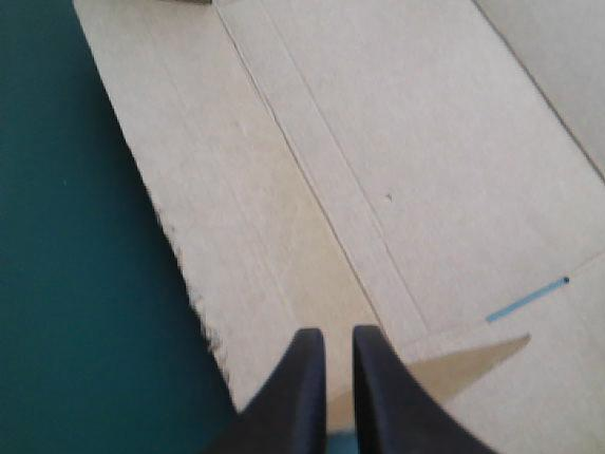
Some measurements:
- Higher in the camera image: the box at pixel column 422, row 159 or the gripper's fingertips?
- The box at pixel column 422, row 159.
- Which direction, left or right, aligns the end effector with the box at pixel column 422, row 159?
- Right.
